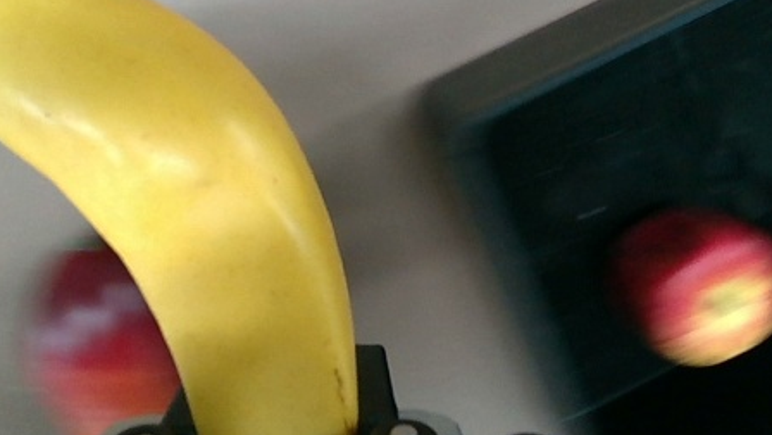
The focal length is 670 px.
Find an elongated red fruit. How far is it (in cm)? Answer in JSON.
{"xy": [85, 340], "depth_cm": 27.7}
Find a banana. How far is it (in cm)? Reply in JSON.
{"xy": [190, 192], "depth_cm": 11.8}
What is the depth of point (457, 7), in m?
0.326
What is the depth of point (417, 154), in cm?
33.9
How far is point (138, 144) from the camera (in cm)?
11.6
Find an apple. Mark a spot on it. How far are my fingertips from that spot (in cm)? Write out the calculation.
Where the fingertips would meet: at (290, 384), depth ≈ 16.4 cm
Apple: at (702, 283), depth ≈ 30.9 cm
Forward = object depth − fingertip depth = 30.9 − 16.4 = 14.5 cm
Right of the fingertips ≈ 18.3 cm
Down from the fingertips ≈ 0.9 cm
Straight-line distance = √(forward² + right² + down²) = √(14.5² + 18.3² + 0.9²) = 23.4 cm
